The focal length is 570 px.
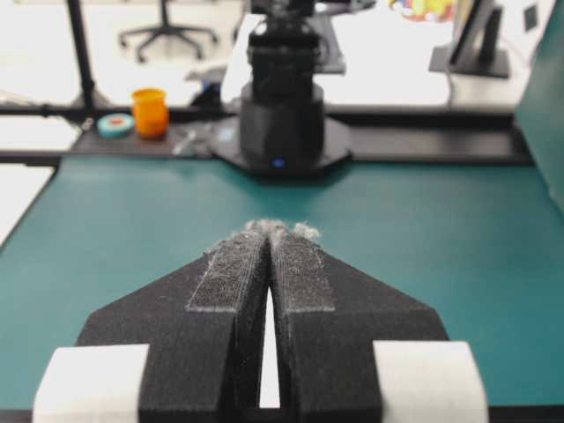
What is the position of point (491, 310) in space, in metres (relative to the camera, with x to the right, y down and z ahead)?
(0.211, 0.090, 0.567)

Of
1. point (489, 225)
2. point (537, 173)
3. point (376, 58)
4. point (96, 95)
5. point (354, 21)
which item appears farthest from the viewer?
point (354, 21)

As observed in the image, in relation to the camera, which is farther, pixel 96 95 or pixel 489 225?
pixel 96 95

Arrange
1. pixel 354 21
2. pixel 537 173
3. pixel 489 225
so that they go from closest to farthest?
pixel 489 225 → pixel 537 173 → pixel 354 21

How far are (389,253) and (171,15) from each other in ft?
10.952

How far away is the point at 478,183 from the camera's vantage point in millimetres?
791

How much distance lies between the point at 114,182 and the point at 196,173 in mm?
111

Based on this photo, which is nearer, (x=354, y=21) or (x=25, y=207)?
(x=25, y=207)

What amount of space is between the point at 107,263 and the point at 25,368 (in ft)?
0.506

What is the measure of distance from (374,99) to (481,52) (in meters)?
0.410

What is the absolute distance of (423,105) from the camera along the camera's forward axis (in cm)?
105.3

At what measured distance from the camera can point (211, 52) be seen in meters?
3.339

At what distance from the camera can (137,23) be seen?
3.448m

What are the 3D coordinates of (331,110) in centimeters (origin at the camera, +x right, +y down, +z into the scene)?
(9.0, -18.4, 96.4)

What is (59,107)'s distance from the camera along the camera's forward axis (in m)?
0.969

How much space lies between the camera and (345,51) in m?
1.340

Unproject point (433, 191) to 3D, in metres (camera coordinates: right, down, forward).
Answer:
(0.208, -0.038, 0.769)

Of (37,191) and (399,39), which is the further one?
(399,39)

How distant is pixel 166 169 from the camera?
811 mm

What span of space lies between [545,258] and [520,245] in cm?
3.2

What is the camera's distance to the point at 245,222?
0.697 meters

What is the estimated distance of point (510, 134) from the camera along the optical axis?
3.069 feet

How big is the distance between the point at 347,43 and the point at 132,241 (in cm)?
93.3
